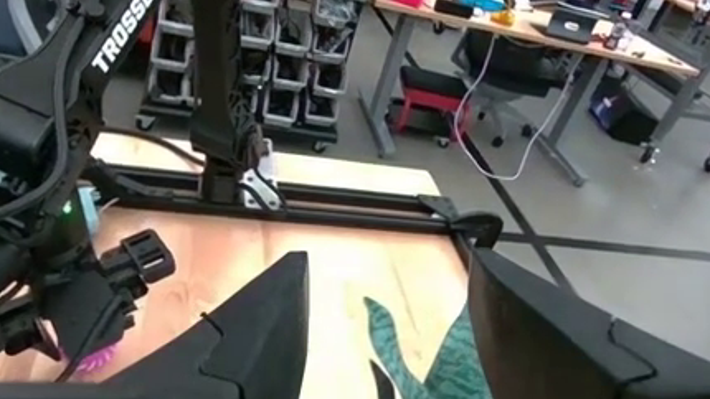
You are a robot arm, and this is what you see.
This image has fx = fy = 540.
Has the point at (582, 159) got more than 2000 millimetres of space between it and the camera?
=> yes
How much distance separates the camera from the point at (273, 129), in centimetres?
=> Somewhere near 263.1 centimetres.
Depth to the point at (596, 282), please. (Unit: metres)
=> Its depth is about 2.414 metres.
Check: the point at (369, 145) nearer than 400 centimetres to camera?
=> yes
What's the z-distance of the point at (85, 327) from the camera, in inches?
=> Maybe 16.1 inches.
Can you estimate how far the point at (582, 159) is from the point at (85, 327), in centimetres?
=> Estimated: 348.7 centimetres.
